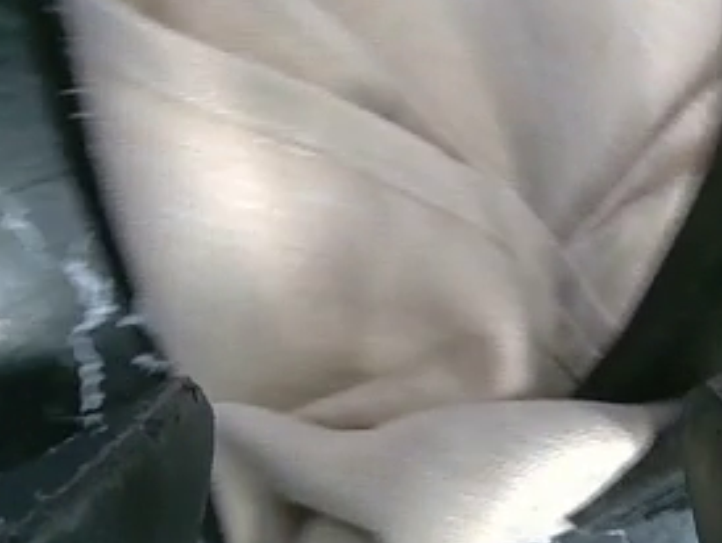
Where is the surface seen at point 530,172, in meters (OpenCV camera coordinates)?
(0.039, -0.022, 0.232)

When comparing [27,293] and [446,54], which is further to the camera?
[446,54]

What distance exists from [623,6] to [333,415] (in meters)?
0.130

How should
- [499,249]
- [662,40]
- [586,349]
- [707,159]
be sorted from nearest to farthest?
1. [707,159]
2. [499,249]
3. [586,349]
4. [662,40]

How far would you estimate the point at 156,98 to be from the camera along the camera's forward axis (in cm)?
17.2

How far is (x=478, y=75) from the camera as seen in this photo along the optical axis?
22.4 centimetres

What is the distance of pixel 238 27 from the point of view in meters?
0.186

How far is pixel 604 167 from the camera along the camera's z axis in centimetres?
24.4

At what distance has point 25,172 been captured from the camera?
6.84 inches

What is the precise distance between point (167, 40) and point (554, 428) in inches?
3.62

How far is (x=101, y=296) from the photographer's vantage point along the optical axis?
18.1 centimetres

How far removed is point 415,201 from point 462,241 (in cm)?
1.2

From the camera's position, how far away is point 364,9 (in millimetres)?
208

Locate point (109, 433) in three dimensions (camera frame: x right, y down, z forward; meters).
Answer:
(-0.030, 0.019, 0.126)

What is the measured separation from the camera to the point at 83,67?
0.174m

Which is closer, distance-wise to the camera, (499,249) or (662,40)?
(499,249)

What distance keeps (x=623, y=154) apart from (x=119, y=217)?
0.417ft

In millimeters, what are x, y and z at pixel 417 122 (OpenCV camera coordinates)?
(12, -30, 209)

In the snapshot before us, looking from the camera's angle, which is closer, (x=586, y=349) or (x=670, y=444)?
(x=670, y=444)

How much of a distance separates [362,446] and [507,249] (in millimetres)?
50

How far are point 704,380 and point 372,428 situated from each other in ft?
0.226

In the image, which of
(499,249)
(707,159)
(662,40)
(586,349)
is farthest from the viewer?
(662,40)

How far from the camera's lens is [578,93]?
0.240 meters
